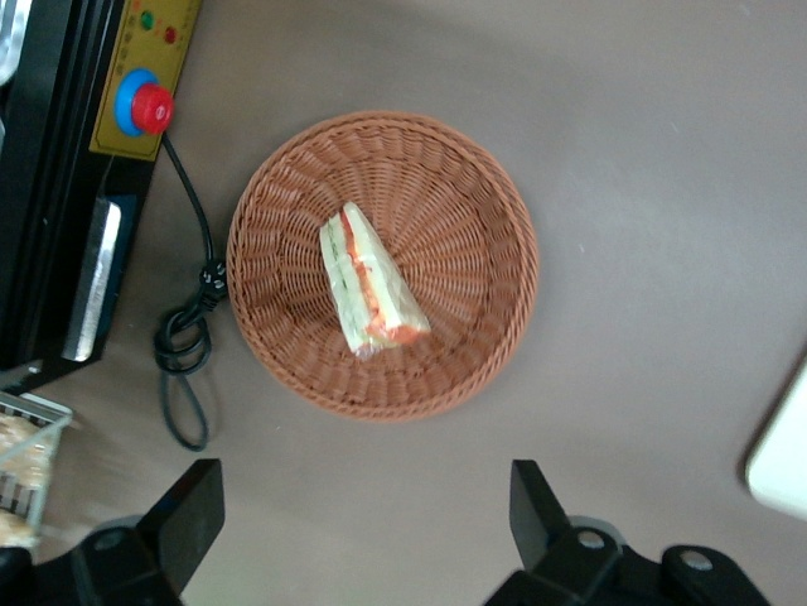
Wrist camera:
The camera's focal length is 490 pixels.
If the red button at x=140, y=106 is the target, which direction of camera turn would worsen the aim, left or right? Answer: right
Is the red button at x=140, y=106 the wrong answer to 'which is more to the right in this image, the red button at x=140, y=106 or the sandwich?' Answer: yes
